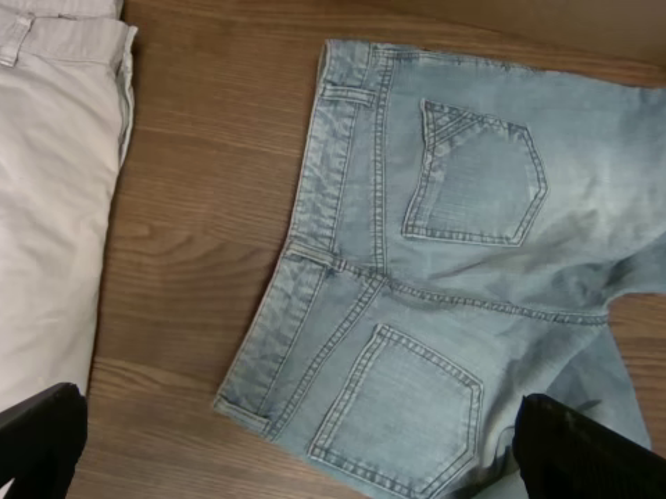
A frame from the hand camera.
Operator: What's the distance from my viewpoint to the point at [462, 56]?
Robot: 441 mm
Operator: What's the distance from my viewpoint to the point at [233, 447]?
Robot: 389 mm
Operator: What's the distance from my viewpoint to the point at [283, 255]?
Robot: 409 mm
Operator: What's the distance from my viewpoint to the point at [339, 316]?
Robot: 409 mm
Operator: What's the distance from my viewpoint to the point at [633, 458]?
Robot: 68 mm
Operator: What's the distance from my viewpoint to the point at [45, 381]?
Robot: 353 mm
